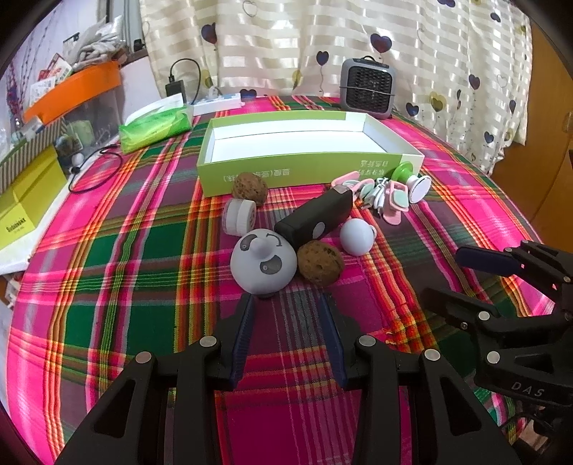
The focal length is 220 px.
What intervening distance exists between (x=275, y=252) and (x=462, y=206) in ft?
0.776

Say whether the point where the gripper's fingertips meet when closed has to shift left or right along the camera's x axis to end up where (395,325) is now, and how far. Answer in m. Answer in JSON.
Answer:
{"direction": "right", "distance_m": 0.068}

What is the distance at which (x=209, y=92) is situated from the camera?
407 millimetres

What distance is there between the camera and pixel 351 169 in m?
0.201

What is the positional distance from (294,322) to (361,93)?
0.455 meters

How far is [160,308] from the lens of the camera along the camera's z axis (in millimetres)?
123

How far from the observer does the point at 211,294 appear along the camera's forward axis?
0.132 m

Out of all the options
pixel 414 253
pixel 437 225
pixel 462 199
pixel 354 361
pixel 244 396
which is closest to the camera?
pixel 354 361

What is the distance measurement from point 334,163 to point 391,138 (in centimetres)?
13.5

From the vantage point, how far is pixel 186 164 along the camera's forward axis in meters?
0.243

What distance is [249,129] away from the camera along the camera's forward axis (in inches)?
11.18

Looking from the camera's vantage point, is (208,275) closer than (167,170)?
Yes

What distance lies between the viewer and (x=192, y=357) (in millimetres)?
65

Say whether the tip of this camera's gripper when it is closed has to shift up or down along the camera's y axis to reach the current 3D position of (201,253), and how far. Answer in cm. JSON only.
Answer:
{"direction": "up", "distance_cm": 2.7}

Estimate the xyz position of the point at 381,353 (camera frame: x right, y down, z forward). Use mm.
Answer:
(35, 41, 69)

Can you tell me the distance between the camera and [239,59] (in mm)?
397

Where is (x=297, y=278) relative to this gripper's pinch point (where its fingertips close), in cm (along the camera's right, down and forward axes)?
(0.7, -1.2, 1.0)

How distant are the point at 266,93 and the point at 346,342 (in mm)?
620

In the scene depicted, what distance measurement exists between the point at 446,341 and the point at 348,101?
0.457 m

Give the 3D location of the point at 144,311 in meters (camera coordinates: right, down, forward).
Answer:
(-0.095, 0.046, 0.121)

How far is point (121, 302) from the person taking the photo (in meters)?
0.123

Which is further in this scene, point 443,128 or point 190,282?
point 443,128

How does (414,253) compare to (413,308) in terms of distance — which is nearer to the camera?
(413,308)

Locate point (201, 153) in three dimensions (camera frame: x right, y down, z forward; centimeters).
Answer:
(-8.1, -8.4, 18.5)

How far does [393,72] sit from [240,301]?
501mm

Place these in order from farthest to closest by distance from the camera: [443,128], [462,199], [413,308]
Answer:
1. [443,128]
2. [462,199]
3. [413,308]

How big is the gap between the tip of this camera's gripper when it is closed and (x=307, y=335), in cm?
2.6
